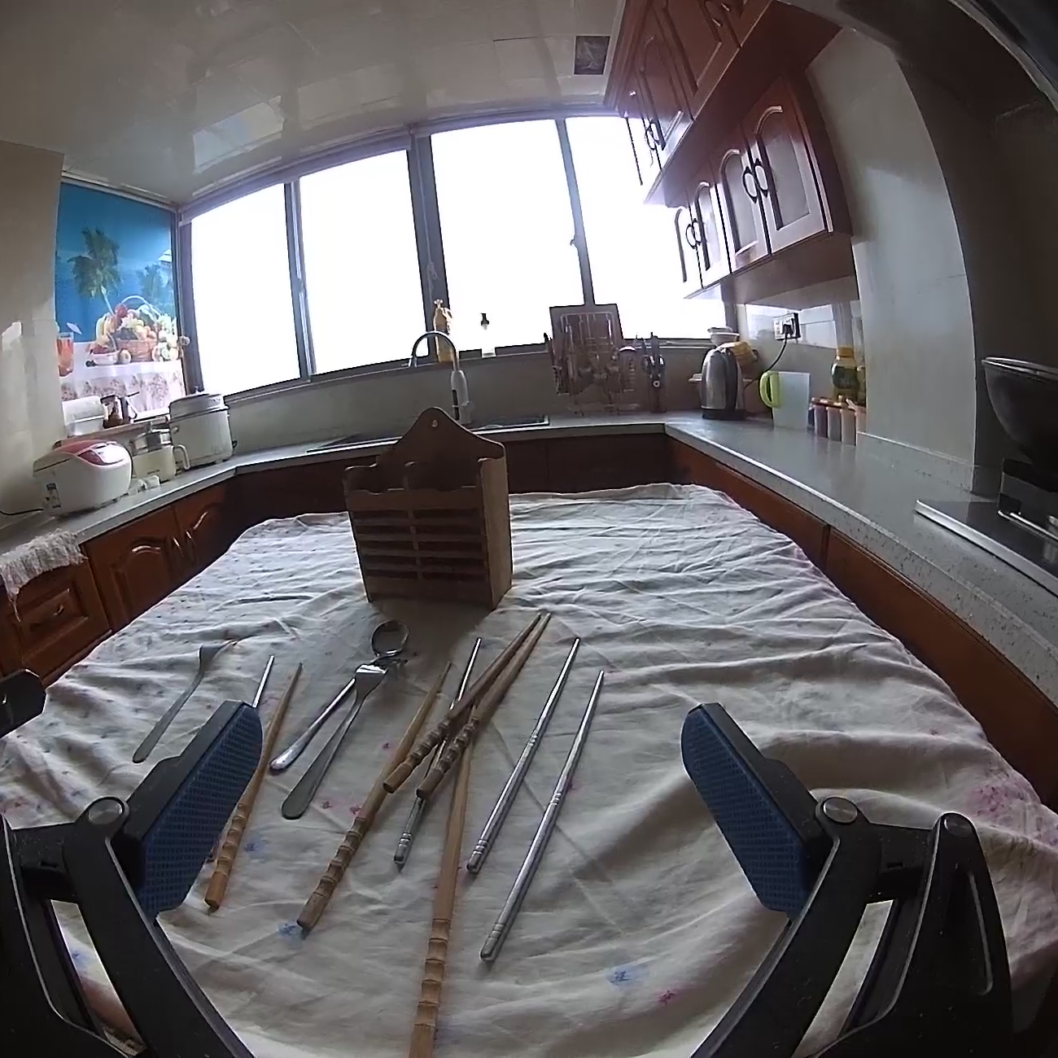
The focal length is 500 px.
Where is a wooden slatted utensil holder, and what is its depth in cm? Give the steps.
Pixel: (430, 530)
Edges: (423, 412), (431, 602)
Apparent size = √((431 − 423)² + (602 − 412)²) = 190 px
Real size ≈ 19.5 cm
Depth = focal length × real size ÷ apparent size = 500 × 19.5 ÷ 190 = 51.3 cm
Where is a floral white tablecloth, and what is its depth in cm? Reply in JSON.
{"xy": [744, 618], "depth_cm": 38.4}
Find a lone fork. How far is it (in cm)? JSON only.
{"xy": [169, 715], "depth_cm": 33.5}
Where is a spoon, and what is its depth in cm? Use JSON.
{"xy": [316, 726], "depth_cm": 32.1}
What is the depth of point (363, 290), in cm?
208.1
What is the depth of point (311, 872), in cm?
20.4
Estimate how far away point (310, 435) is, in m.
2.155
